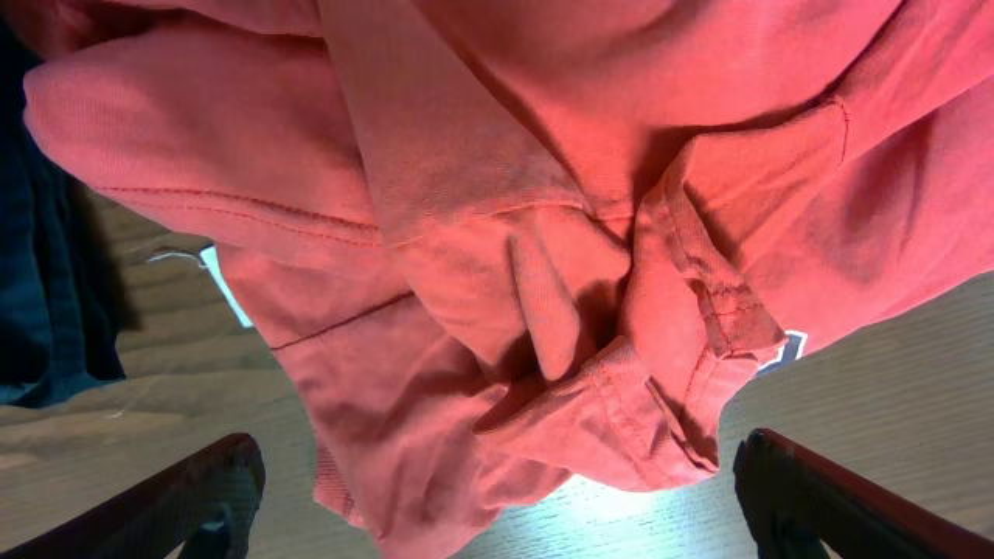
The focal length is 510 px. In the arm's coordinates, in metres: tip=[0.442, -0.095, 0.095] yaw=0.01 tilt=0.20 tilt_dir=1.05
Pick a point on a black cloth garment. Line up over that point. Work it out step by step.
Black cloth garment: at (59, 362)
Where the gripper would land: (477, 328)
Offset right in the picture ≈ -0.130 m
Offset up in the picture ≈ -0.011 m
Picture right, in the arm's axes = (cos(yaw), sin(yaw)) = (cos(0.01), sin(0.01)) = (1.000, 0.010)
Picture up, in the arm's axes = (-sin(yaw), cos(yaw)) = (-0.010, 1.000)
Move = offset right × picture right + offset up × picture up = -0.130 × (1.000, 0.010) + (-0.011) × (-0.010, 1.000) = (-0.130, -0.012) m
New position = tip + move = (0.442, -0.095) + (-0.130, -0.012) = (0.312, -0.107) m
Distance to move = √((-0.130)² + (-0.012)²) = 0.131 m
Lined up already (within 0.02 m)? 0.131 ≥ 0.02, so no
